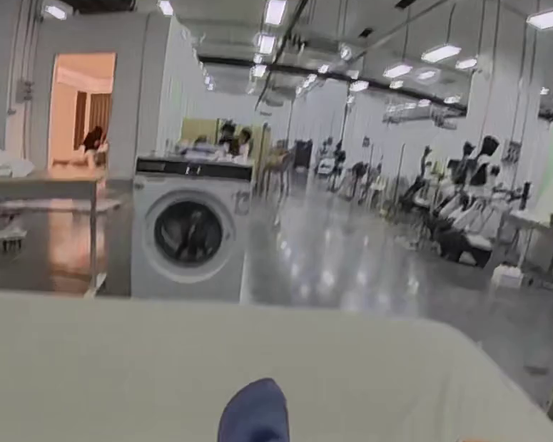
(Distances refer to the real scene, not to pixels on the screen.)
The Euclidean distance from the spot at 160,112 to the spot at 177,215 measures 16.7 ft.
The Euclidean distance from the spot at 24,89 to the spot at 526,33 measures 27.9 ft.
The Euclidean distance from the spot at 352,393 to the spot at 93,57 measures 24.9 ft.
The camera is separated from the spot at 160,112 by 21.7 ft.
